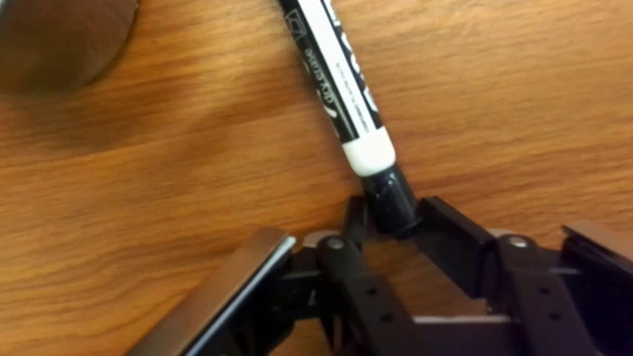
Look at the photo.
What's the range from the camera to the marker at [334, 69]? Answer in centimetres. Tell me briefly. Roughly 14.7 cm from the viewpoint.
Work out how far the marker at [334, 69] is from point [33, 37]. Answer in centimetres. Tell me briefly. Looks like 8.8 cm.
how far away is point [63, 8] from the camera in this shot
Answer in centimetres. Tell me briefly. Looks like 12.4 cm.
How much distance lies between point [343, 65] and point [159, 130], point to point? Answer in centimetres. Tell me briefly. Around 8.2 cm, point to point.
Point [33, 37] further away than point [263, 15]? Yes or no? no
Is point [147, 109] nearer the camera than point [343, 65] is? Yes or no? no
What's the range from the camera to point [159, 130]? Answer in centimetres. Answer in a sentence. Point [159, 130] sits about 17.7 cm away.
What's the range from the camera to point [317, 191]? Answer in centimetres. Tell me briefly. Looks like 17.5 cm.
